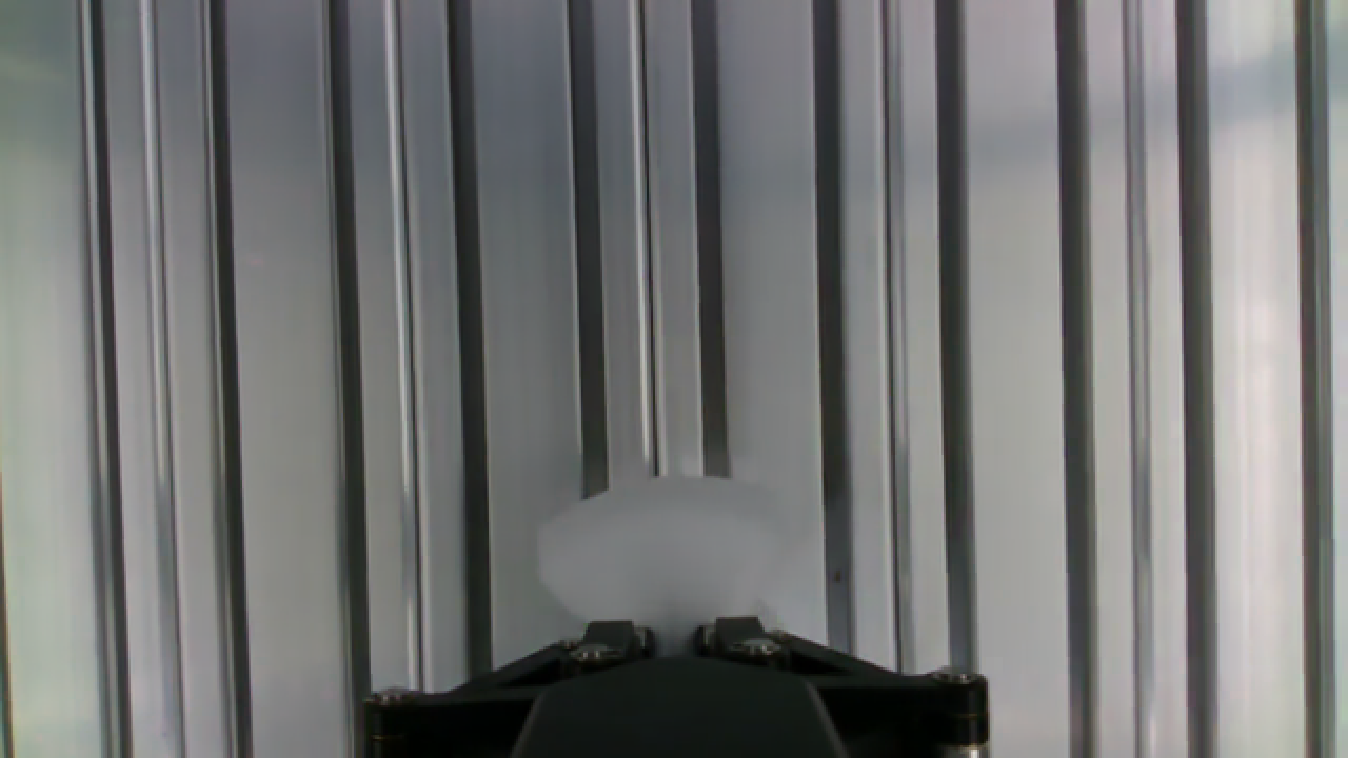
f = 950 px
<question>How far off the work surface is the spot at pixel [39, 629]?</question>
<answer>0.0 cm</answer>
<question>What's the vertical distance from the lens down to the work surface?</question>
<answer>31.3 cm</answer>
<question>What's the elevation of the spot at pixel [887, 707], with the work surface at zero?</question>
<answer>18.1 cm</answer>
